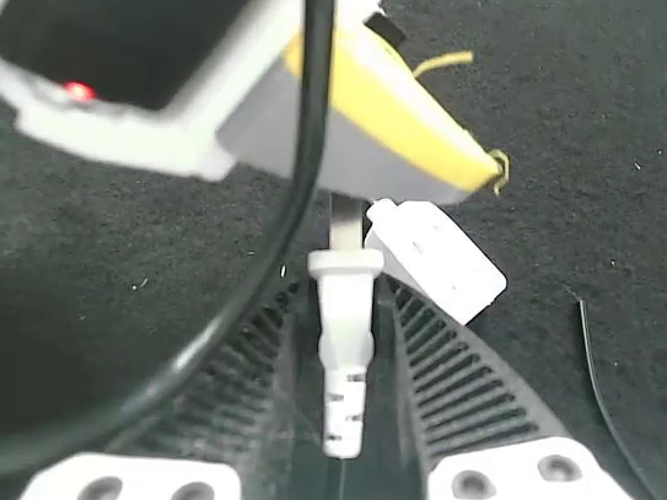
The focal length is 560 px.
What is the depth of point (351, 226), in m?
0.13
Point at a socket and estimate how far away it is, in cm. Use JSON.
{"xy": [439, 258], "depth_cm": 20.0}
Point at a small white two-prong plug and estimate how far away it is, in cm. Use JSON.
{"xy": [344, 349], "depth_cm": 12.0}
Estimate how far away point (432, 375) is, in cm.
9.7
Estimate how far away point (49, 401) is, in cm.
16.4
